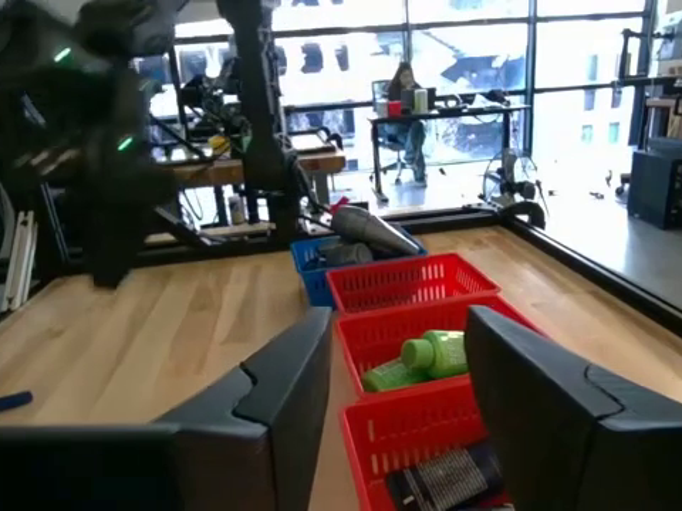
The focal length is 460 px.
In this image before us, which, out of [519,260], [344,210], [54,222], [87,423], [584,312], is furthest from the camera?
[54,222]

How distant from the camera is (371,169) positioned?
370.6 cm

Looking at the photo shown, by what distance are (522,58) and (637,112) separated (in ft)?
3.315

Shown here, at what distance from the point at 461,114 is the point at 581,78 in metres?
1.029

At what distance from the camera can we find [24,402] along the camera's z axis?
1.366 feet

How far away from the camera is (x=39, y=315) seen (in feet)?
1.937

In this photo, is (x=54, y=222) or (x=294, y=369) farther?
(x=54, y=222)

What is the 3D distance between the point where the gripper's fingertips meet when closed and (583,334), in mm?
397

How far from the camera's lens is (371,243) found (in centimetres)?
53.5

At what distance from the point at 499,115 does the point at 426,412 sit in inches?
146.25

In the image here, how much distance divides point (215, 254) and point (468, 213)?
42.2 centimetres

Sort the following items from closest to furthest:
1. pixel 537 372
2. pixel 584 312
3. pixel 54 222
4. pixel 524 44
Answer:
pixel 537 372
pixel 584 312
pixel 54 222
pixel 524 44

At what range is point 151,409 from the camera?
0.392 meters

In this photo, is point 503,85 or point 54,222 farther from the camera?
point 503,85

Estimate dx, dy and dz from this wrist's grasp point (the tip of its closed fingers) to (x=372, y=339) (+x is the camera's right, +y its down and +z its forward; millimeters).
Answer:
(13, 56, 298)

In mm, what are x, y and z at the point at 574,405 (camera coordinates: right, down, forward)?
(32, 21, 61)

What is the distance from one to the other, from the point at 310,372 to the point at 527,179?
3.541 meters

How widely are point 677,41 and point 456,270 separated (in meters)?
3.860

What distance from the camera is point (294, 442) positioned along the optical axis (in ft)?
0.229

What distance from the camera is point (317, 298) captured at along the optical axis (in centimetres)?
52.6

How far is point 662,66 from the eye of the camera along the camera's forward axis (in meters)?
3.298

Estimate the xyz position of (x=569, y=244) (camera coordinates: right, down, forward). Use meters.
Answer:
(0.318, -0.015, 0.626)

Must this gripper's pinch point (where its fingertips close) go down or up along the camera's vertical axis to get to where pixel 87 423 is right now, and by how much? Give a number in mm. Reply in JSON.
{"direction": "down", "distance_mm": 118}

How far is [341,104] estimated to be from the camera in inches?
142.11

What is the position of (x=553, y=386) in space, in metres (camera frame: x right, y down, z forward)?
(0.031, 0.019, 0.067)

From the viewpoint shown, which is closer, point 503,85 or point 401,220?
point 401,220

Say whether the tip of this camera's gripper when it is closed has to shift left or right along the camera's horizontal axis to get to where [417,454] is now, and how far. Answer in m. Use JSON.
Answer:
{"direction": "right", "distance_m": 0.035}
